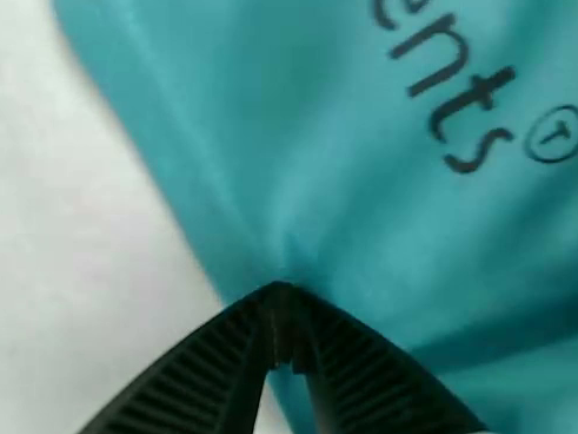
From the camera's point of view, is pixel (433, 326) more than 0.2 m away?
no
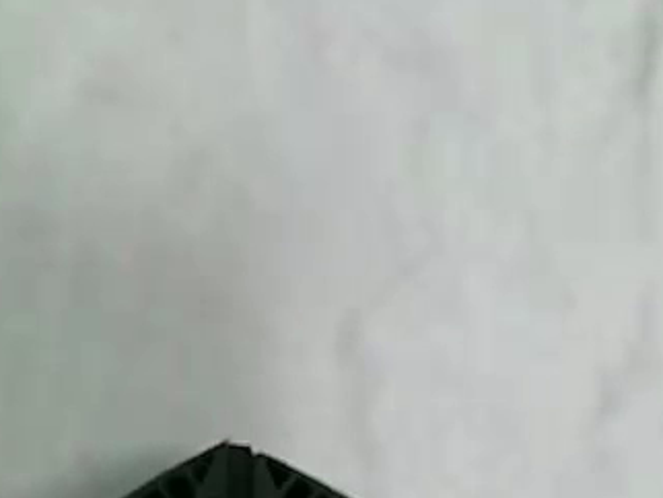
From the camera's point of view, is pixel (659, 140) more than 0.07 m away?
yes
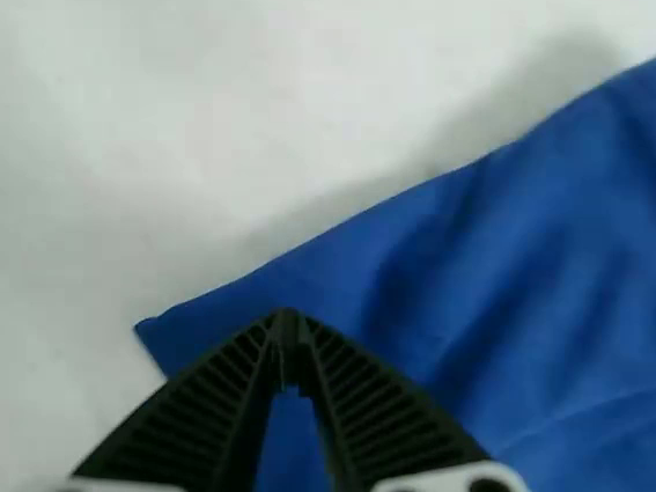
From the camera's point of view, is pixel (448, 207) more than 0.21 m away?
no
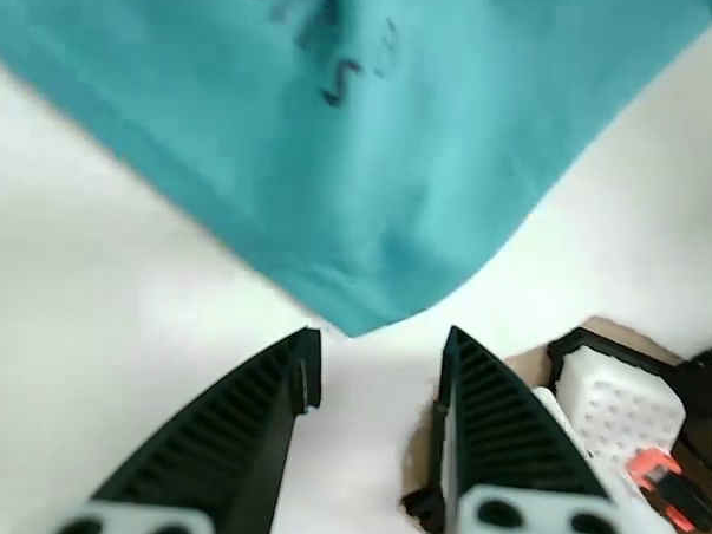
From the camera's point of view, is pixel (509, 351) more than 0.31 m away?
no
